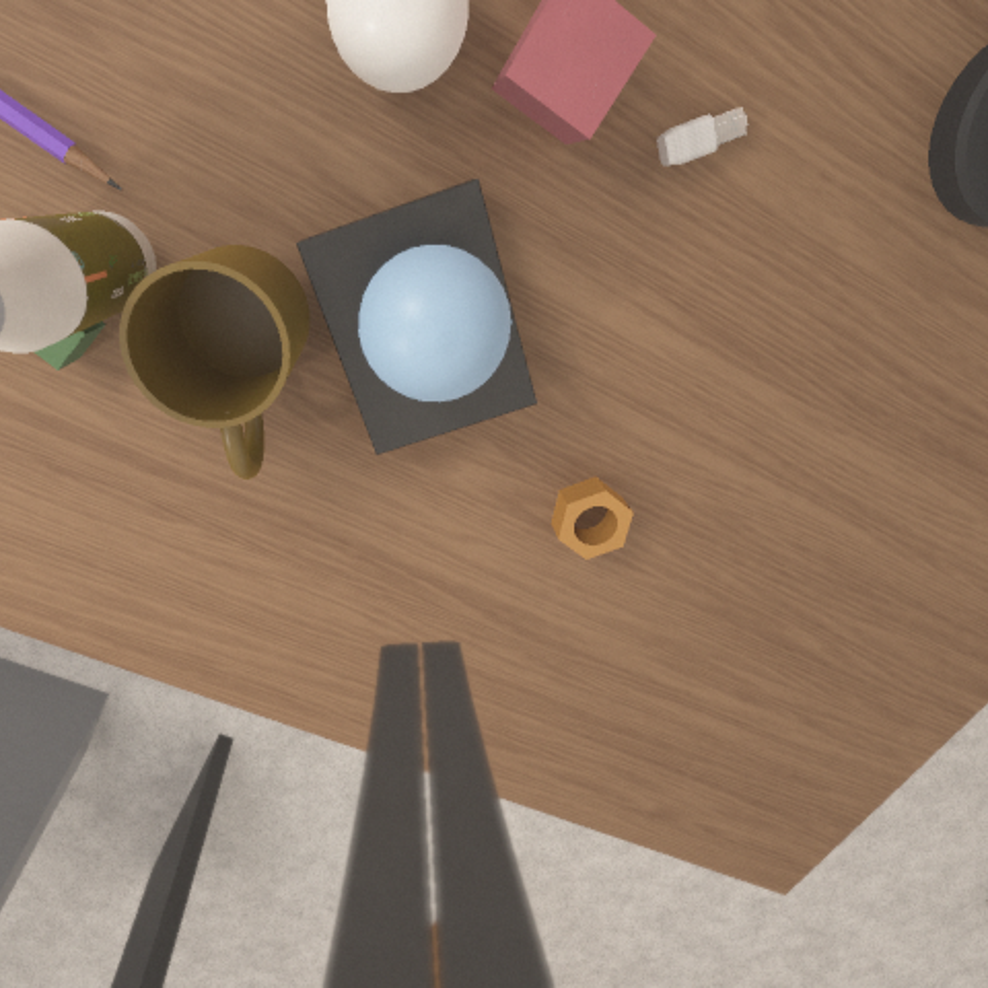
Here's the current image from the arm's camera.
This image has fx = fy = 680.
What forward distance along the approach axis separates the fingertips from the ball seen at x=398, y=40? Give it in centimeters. 21.9 cm.
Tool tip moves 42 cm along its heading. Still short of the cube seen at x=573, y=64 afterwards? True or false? False.
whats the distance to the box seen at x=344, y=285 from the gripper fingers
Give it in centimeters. 25.1 cm.
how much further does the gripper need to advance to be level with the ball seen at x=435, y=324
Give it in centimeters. 18.3 cm.
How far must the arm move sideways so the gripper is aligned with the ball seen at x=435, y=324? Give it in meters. 0.012 m right.
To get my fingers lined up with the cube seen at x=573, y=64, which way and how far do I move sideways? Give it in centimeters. 6.8 cm right.
